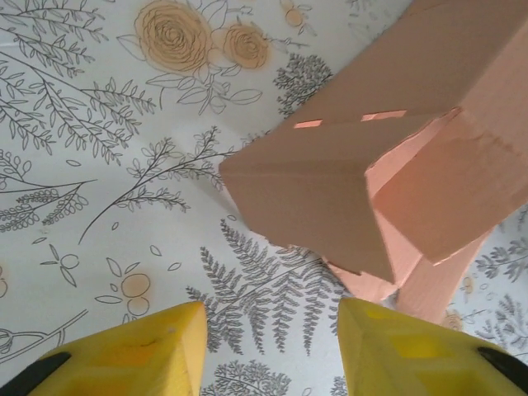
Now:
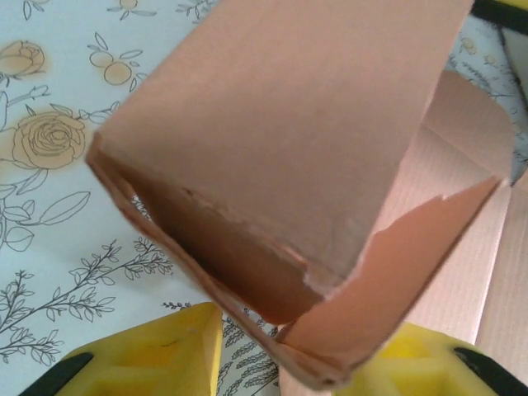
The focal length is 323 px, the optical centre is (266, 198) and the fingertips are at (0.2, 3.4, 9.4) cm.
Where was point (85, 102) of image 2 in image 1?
[271, 30]
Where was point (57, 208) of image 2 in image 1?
[242, 94]
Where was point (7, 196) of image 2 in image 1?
[215, 74]
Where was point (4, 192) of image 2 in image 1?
[214, 70]
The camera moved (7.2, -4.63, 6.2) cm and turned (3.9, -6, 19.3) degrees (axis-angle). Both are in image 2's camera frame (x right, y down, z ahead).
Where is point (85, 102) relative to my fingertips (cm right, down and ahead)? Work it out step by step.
Same point in image 1: (271, 30)
Lens distortion: small
Without the rotation = (271, 30) rotated by (-3.9, 6, -19.3) degrees = (253, 59)
Disparity in x = 253 − 85 = 168 px
Pixels from centre = 253 − 266 = -13 px
Depth = (focal length × move right − pixels from centre × move ahead) / disparity = (323 × 7.2 − (-13) × 6.2) / 168 = (2325.6 − (-80.6)) / 168 = 2406.2 / 168 = 14.3 cm
Right of the camera = (x − centre x) × depth / focal length = (85 − 266) × 14.3 / 323 = -8.0 cm
Down from the camera = (y − centre y) × depth / focal length = (102 − 198) × 14.3 / 323 = -4.3 cm
From the fingertips = (right, down, depth) − fingertips = (-8.0, -4.3, 14.3) − (0.2, 3.4, 9.4) = (-8.2, -7.7, 4.9) cm
Between the fingers? no
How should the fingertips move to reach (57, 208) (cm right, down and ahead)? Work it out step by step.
Same point in image 1: (242, 94)
Lens distortion: small
Without the rotation = (242, 94) rotated by (-3.9, 6, -19.3) degrees = (247, 126)
Disparity in x = 247 − 57 = 190 px
Pixels from centre = 247 − 266 = -19 px
Depth = (focal length × move right − pixels from centre × move ahead) / disparity = (323 × 7.2 − (-19) × 6.2) / 190 = (2325.6 − (-117.8)) / 190 = 2443.4 / 190 = 12.9 cm
Right of the camera ≈ -8.5 cm
Down from the camera ≈ 0.4 cm
From the fingertips = (right, down, depth) − fingertips = (-8.5, 0.4, 12.9) − (0.2, 3.4, 9.4) = (-8.7, -3.0, 3.5) cm
Between the fingers? no
